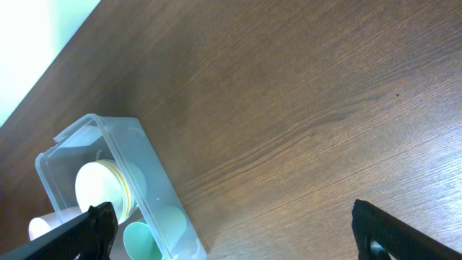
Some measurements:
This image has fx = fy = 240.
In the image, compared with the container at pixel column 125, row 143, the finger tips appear lower.
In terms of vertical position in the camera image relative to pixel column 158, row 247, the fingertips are further up.
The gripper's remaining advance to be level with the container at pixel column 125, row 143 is 10.4 inches.
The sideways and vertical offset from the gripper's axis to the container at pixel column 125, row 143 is 6.7 inches to the left and 4.3 inches down.
